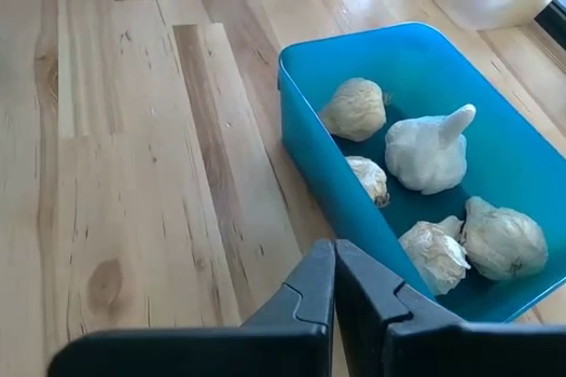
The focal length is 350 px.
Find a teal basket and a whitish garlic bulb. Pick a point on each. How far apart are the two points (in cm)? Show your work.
Teal basket: at (402, 55), depth: about 25.6 cm
Whitish garlic bulb: at (353, 116), depth: about 23.4 cm
Offset in the image plane: about 6.4 cm
Depth offset = 25.6 - 23.4 = 2.2 cm
Straight-line distance = sqrt(offset in the image plane^2 + depth offset^2) = sqrt(6.4^2 + 2.2^2) = 6.8 cm
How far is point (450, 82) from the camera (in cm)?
24.1
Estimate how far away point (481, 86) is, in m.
0.222
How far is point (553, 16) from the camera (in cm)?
39.0
